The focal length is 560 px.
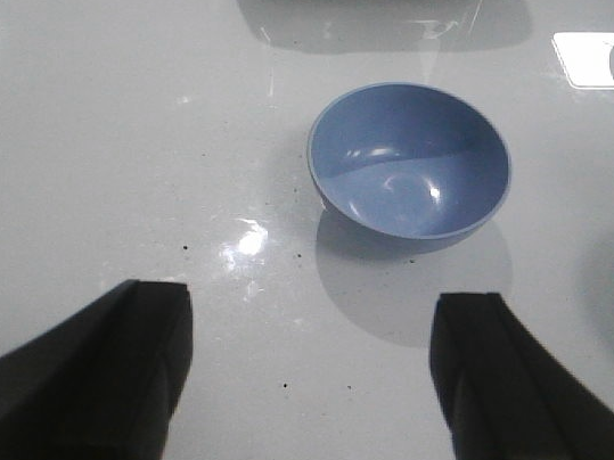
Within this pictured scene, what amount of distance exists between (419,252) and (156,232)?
0.181 metres

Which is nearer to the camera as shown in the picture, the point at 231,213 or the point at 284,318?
the point at 284,318

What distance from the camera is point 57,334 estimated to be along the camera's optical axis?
91 millimetres

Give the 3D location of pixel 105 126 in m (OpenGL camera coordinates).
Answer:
(-0.160, 0.082, -0.446)

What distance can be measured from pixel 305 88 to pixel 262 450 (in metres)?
0.290

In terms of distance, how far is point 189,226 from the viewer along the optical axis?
1.305 ft

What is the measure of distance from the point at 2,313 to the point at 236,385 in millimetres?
155

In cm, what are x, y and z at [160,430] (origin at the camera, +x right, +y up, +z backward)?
(-2.4, -3.3, -9.6)

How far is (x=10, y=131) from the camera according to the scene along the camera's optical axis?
17.38 inches

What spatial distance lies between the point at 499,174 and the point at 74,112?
33.2cm

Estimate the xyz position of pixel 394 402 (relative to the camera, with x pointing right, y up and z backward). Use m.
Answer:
(0.052, -0.101, -0.336)

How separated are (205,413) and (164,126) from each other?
0.749ft

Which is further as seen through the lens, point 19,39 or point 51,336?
point 19,39

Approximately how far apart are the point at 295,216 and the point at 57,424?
32.9 centimetres

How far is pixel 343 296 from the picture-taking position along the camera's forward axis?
37.1 cm

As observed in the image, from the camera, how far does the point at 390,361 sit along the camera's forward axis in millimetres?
348

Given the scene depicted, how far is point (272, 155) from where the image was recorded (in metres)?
0.434

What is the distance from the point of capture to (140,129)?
44.6cm

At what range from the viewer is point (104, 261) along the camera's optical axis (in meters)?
0.382

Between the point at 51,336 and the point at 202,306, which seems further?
the point at 202,306

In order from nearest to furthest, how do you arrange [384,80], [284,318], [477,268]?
[284,318] → [477,268] → [384,80]

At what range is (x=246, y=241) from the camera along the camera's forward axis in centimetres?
39.1

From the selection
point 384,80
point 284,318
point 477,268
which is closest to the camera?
point 284,318
